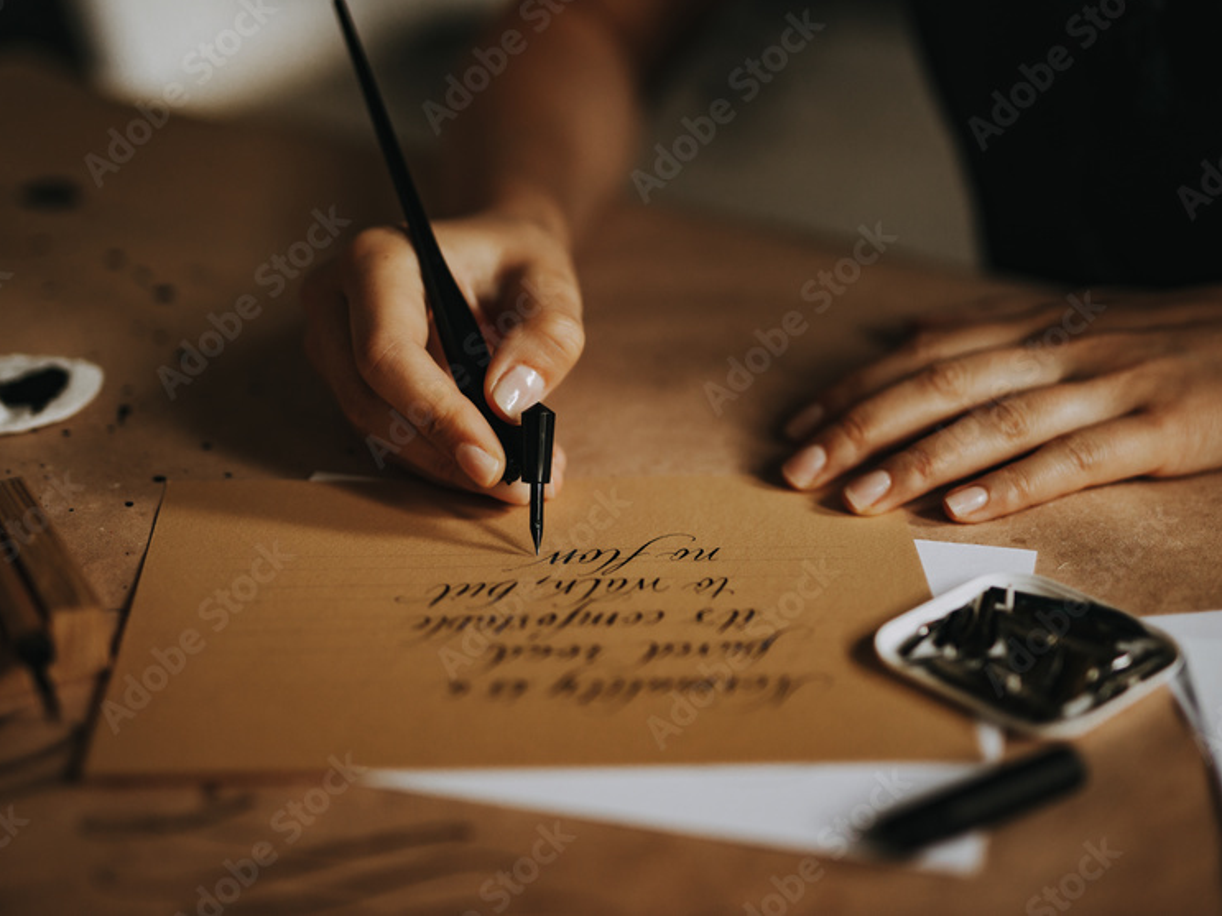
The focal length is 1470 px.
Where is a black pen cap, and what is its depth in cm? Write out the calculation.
Pixel: (977, 801)
Edge pixels: (865, 844), (1081, 762)
Size in pixels = √((1081 - 865)² + (844 - 762)²) = 231 px
Physical size ≈ 4.9 cm
Distance = focal length × physical size / size in pixels = 1470 × 4.9 / 231 = 31.2 cm
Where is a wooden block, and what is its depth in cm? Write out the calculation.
Pixel: (51, 579)
Edge pixels: (2, 481), (99, 671)
Size in pixels = √((99 - 2)² + (671 - 481)²) = 213 px
Physical size ≈ 5.2 cm
Distance = focal length × physical size / size in pixels = 1470 × 5.2 / 213 = 35.9 cm
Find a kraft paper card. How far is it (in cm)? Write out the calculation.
Pixel: (509, 629)
Edge pixels: (127, 635), (923, 596)
Size in pixels = √((923 - 127)² + (635 - 596)²) = 797 px
Physical size ≈ 19.9 cm
Distance = focal length × physical size / size in pixels = 1470 × 19.9 / 797 = 36.7 cm
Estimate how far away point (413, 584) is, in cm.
38.9
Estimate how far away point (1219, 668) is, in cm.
35.7
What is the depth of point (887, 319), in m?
0.54
